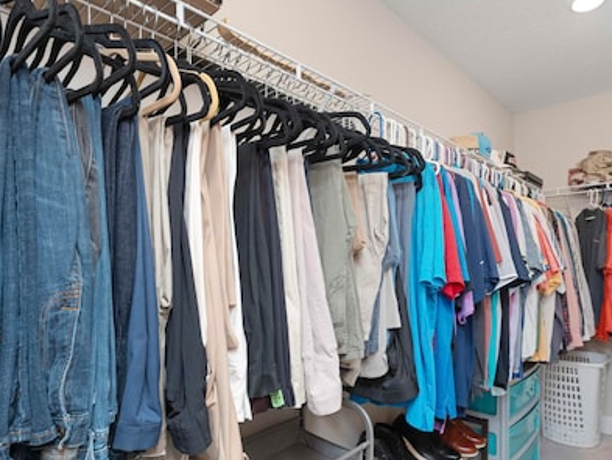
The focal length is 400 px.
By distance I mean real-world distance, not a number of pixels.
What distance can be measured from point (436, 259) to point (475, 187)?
433 millimetres

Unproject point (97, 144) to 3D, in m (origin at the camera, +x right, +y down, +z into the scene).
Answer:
(-0.31, -0.12, 0.70)

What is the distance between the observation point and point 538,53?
2347 millimetres

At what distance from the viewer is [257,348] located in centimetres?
79

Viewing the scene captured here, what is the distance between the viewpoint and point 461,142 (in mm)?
1960

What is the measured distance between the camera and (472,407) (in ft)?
5.94

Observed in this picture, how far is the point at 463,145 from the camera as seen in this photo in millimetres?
1938

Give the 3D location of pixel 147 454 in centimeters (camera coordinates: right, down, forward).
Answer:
(-25, 36, 66)

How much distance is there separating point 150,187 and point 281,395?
0.46 meters

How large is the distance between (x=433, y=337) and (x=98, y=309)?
0.91m

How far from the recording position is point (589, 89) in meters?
2.73

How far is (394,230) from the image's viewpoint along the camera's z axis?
3.69 ft

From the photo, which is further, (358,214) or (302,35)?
(302,35)

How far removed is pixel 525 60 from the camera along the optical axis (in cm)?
243

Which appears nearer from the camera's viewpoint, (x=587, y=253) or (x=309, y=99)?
(x=309, y=99)

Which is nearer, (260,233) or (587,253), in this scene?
(260,233)

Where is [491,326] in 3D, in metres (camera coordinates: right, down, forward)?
(0.70, 0.36, 1.37)

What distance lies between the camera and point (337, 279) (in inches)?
38.4

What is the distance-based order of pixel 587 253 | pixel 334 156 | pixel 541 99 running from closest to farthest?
1. pixel 334 156
2. pixel 587 253
3. pixel 541 99

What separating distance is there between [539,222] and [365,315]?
1.19 metres

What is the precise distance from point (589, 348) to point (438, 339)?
2.35m

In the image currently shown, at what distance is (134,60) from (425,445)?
5.57 ft

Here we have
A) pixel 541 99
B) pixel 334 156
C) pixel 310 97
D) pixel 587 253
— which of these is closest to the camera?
pixel 334 156
